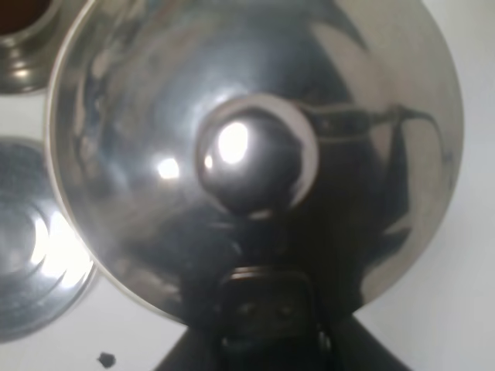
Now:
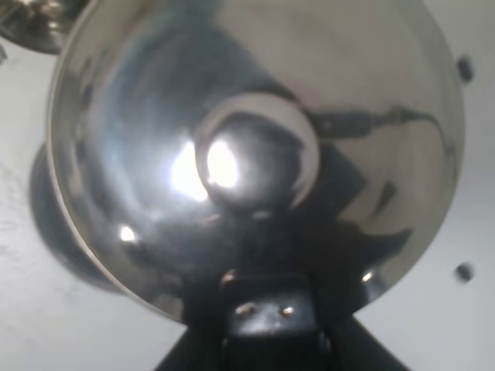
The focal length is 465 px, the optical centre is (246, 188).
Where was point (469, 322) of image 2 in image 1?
out of view
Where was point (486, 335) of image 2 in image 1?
out of view
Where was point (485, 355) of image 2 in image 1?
out of view
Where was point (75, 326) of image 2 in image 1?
out of view
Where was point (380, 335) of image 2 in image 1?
out of view
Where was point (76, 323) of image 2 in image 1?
out of view
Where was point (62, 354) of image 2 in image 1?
out of view
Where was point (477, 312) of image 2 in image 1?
out of view
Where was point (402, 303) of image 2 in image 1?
out of view
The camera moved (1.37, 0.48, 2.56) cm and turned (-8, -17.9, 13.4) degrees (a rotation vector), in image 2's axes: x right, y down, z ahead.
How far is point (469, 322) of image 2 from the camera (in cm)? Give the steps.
Match in image 1: out of view, so can't triangulate
Depth: about 24.5 cm
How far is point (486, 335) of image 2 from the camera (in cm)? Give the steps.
Match in image 1: out of view, so can't triangulate
Depth: about 24.7 cm
